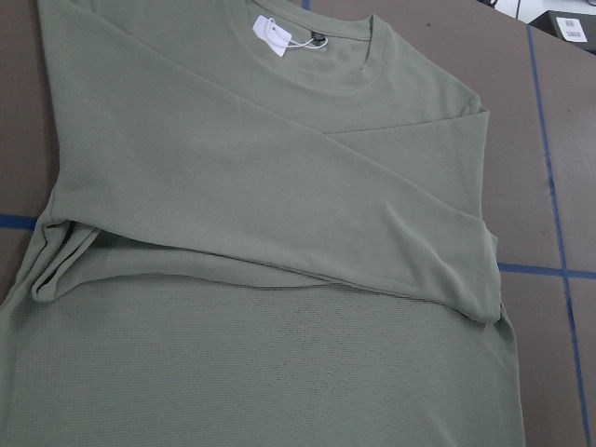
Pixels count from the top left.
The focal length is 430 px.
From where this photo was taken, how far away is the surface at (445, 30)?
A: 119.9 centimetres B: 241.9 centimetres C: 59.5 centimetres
C

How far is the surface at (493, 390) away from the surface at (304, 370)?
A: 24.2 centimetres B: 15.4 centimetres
A

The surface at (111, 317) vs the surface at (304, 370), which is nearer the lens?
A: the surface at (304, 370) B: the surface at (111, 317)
B

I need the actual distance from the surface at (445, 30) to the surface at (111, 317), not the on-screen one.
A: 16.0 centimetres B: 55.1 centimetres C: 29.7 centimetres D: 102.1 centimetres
B

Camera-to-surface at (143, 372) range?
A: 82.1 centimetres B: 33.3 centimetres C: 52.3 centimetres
B

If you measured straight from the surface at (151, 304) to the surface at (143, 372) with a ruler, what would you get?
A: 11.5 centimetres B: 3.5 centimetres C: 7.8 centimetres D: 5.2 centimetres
D

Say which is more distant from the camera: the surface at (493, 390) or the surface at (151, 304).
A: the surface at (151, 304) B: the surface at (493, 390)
B

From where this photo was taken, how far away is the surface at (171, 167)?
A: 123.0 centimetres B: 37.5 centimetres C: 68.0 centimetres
B

